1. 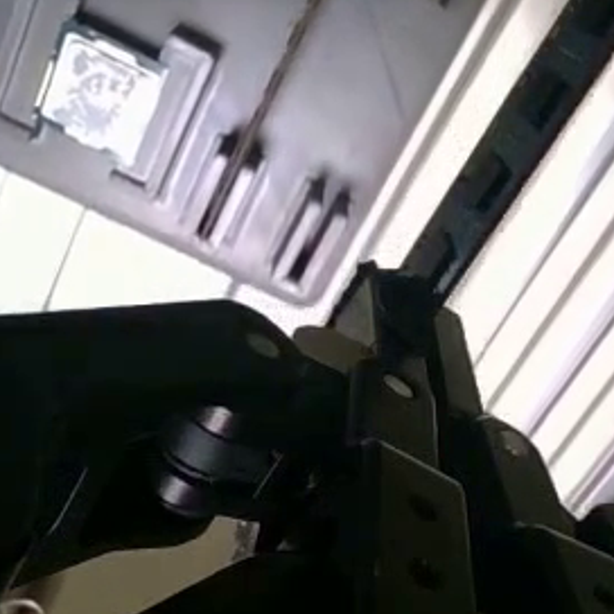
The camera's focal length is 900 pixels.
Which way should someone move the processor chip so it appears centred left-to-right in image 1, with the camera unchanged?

right

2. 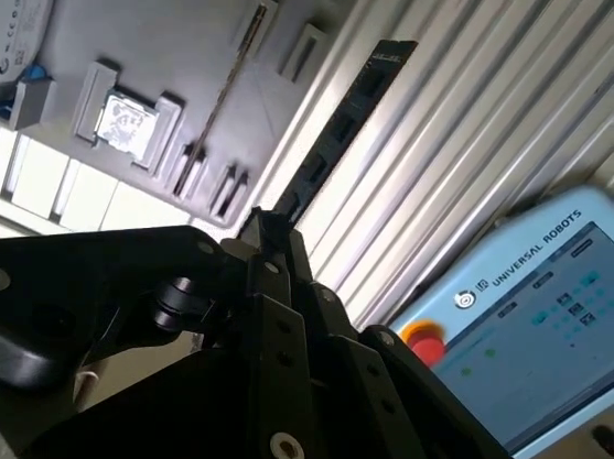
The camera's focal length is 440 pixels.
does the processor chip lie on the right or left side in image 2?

left

